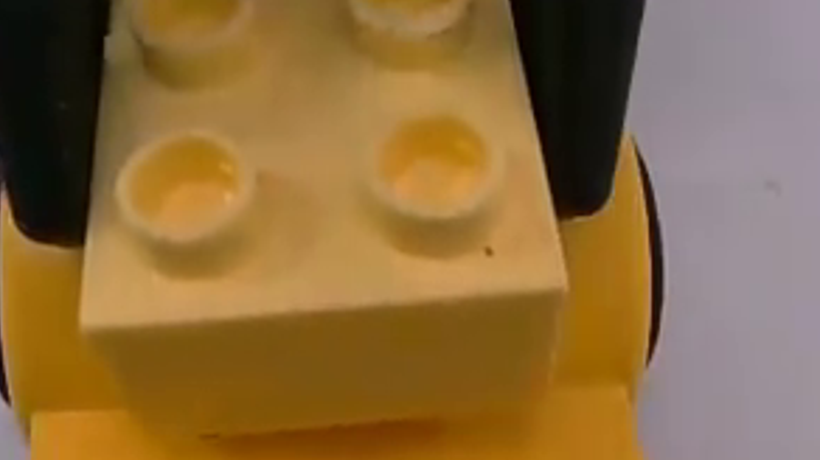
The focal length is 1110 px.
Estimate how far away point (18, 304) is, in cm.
9.4
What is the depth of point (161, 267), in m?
0.08
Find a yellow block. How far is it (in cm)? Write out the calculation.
Pixel: (324, 242)
Opposite edges: (93, 206), (540, 158)
Apparent span = sqrt((540 - 93)^2 + (206 - 158)^2) = 450 px
Real span: about 3.3 cm
Distance from the camera = focal length * real span / apparent span = 1110 * 3.3 / 450 = 8.1 cm
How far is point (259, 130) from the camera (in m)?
0.08
